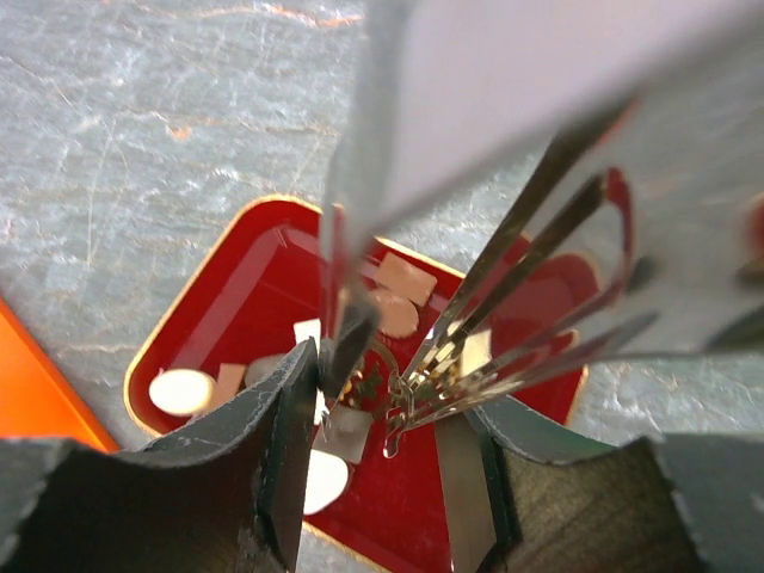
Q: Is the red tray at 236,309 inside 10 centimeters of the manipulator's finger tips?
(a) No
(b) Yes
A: a
